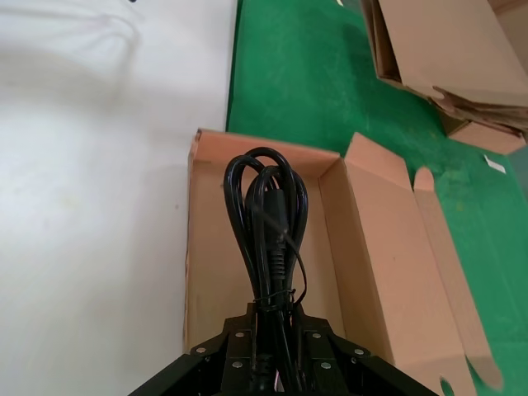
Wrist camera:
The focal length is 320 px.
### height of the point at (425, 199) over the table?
0.0 cm.

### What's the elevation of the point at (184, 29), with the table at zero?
0.0 cm.

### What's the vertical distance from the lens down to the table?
32.2 cm.

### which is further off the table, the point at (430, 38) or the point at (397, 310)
The point at (430, 38).

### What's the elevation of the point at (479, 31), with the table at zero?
15.0 cm.

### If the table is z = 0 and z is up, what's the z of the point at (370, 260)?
5.3 cm.

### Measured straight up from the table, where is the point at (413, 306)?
3.4 cm.

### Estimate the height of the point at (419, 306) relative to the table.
3.0 cm.

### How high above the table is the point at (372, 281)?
5.2 cm.

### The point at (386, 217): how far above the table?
3.5 cm.

